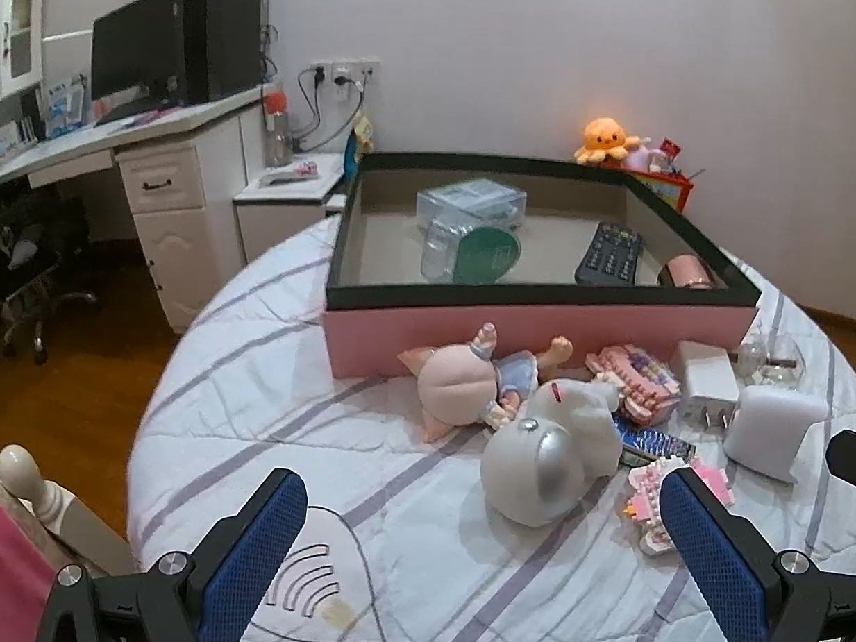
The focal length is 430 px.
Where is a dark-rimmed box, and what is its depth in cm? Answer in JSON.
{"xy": [383, 309], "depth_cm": 20.7}
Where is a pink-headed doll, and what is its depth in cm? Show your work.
Pixel: (460, 382)
Edges: (420, 399), (572, 350)
Apparent span = sqrt((572 - 420)^2 + (399 - 350)^2) = 160 px
Real span: about 8.1 cm
Distance = focal length * real span / apparent span = 430 * 8.1 / 160 = 21.8 cm
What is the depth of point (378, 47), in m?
1.111
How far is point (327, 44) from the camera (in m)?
1.088
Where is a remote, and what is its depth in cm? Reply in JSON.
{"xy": [611, 259], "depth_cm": 32.0}
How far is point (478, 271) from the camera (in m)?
0.282
